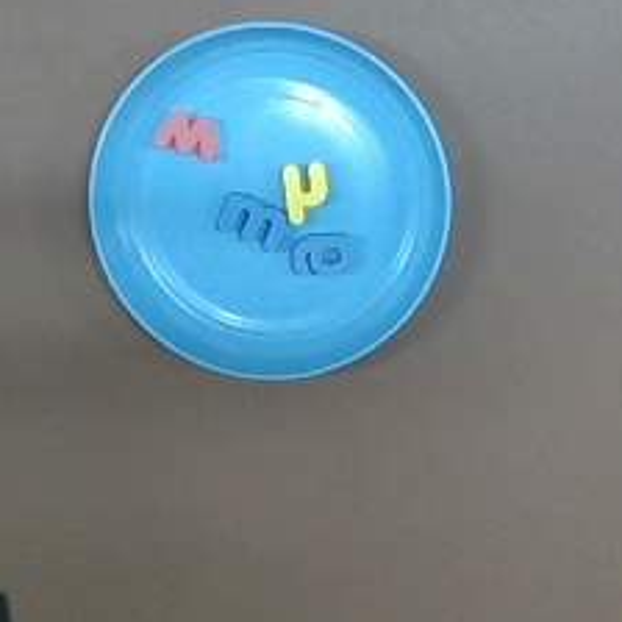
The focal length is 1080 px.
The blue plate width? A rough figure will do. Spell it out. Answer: eight inches
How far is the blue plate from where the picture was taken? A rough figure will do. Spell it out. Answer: twenty-four inches
